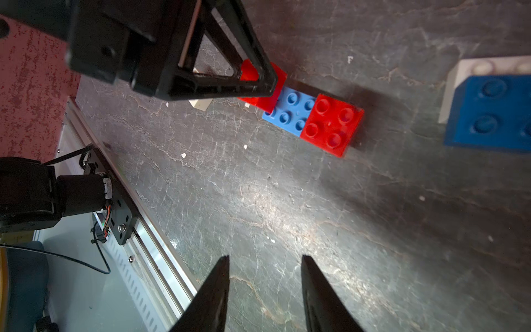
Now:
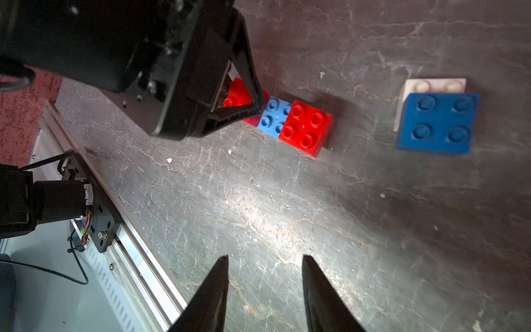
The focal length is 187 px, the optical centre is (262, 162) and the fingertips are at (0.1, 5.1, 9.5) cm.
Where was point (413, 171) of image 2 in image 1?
[463, 171]
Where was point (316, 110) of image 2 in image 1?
[345, 104]
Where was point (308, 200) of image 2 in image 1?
[332, 201]
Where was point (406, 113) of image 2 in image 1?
[463, 101]
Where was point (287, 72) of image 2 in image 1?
[308, 58]
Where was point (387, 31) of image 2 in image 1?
[433, 3]
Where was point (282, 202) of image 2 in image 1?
[302, 201]
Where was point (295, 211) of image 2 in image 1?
[317, 212]
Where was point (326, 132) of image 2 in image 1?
[356, 129]
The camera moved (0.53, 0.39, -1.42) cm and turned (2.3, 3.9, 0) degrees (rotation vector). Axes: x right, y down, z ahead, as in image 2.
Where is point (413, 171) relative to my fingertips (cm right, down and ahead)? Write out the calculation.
In image 1: (463, 171)
Lens distortion: small
Corrected for the turn = (463, 171) rotated by (-2.3, -3.9, 0) degrees = (438, 178)
Parallax in x = 438 - 413 = 25 px
Pixels from centre = 438 - 262 = 176 px
Depth = (focal length * move right - pixels from centre * move ahead) / parallax = (187 * 0.53 - 176 * (-1.42)) / 25 = (99.11 - (-249.92)) / 25 = 349.03 / 25 = 14.0 cm
Right of the camera = (x - centre x) * depth / focal length = (413 - 262) * 14.0 / 187 = 11.3 cm
Down from the camera = (y - centre y) * depth / focal length = (171 - 162) * 14.0 / 187 = 0.7 cm
Offset = (right, down, depth) - fingertips = (11.3, 0.7, 14.0) - (0.1, 5.1, 9.5) = (11.2, -4.4, 4.5) cm
Between the fingers? no
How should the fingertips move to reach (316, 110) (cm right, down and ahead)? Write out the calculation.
In image 1: (345, 104)
Lens distortion: small
Corrected for the turn = (345, 104) rotated by (-2.3, -3.9, 0) degrees = (329, 114)
Parallax in x = 329 - 316 = 13 px
Pixels from centre = 329 - 262 = 67 px
Depth = (focal length * move right - pixels from centre * move ahead) / parallax = (187 * 0.53 - 67 * (-1.42)) / 13 = (99.11 - (-95.14)) / 13 = 194.25 / 13 = 14.9 cm
Right of the camera ≈ 4.3 cm
Down from the camera ≈ -3.9 cm
Offset = (right, down, depth) - fingertips = (4.3, -3.9, 14.9) - (0.1, 5.1, 9.5) = (4.2, -9.0, 5.4) cm
Between the fingers? no
